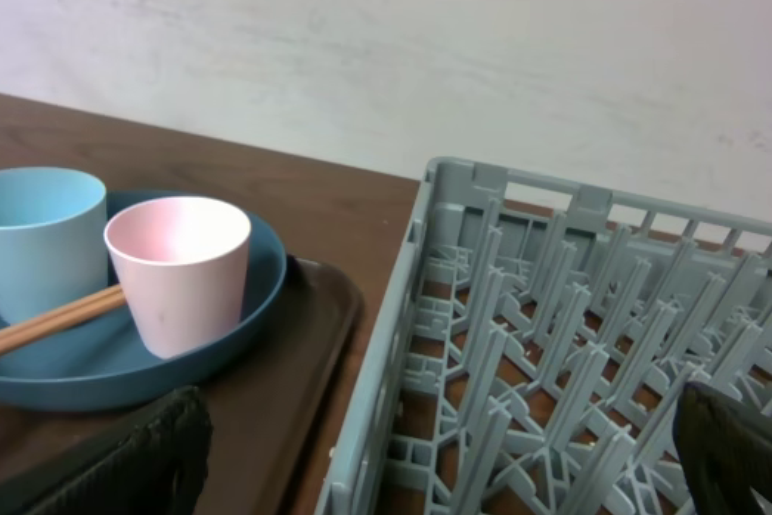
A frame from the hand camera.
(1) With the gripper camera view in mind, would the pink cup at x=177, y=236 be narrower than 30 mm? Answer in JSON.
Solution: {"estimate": false}
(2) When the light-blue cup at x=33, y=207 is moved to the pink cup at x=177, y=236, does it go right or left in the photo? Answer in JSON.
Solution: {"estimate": "right"}
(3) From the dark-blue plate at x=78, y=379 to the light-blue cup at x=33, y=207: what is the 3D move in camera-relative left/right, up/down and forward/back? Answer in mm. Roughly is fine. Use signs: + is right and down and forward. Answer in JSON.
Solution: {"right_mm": -85, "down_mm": -87, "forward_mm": 76}
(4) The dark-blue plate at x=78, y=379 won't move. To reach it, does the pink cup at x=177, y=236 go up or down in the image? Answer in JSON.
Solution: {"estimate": "down"}
